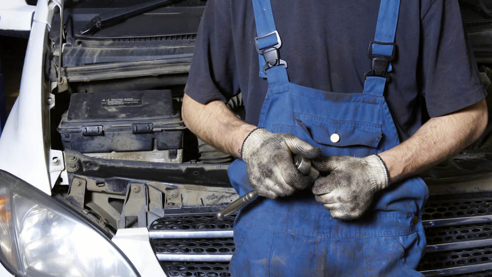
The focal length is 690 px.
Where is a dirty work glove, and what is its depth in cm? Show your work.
Position in the image: (275, 162)
Edges: (247, 137), (305, 188)
Span in pixels = √((305 - 247)² + (188 - 137)²) = 77 px
True span ≈ 13.9 cm
Distance = focal length × true span / span in pixels = 690 × 13.9 / 77 = 124.6 cm
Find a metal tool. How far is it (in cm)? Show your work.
Position in the image: (253, 194)
Edges: (217, 216), (310, 164)
Span in pixels = √((310 - 217)² + (216 - 164)²) = 107 px
True span ≈ 19.9 cm
Distance = focal length × true span / span in pixels = 690 × 19.9 / 107 = 128.3 cm
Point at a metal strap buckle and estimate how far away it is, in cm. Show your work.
Position in the image: (270, 51)
Edges: (266, 34), (273, 66)
Span in pixels = √((273 - 266)² + (66 - 34)²) = 33 px
True span ≈ 6.4 cm
Distance = focal length × true span / span in pixels = 690 × 6.4 / 33 = 133.8 cm
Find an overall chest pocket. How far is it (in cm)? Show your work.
Position in the image: (335, 135)
Edges: (275, 124), (379, 142)
Span in pixels = √((379 - 275)² + (142 - 124)²) = 106 px
True span ≈ 20.1 cm
Distance = focal length × true span / span in pixels = 690 × 20.1 / 106 = 130.8 cm
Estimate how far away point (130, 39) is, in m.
1.855
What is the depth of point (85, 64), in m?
1.781
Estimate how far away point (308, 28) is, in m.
1.364
